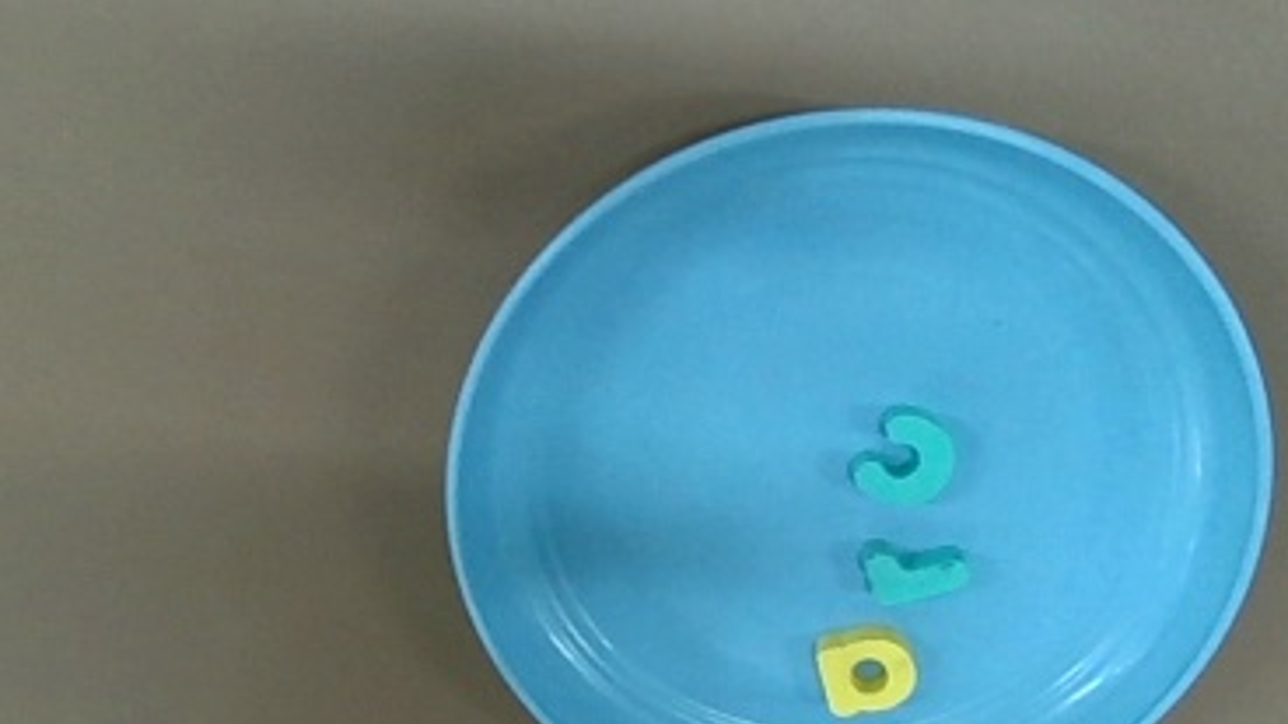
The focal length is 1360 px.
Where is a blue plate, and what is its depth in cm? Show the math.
Pixel: (687, 372)
Edges: (449, 475), (1272, 475)
Size in pixels = 1272 - 449 = 823 px
Actual size ≈ 19.4 cm
Distance = focal length * actual size / size in pixels = 1360 * 19.4 / 823 = 32.1 cm
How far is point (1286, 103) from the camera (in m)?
0.30
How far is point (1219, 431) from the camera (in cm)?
31.8
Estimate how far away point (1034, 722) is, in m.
0.36
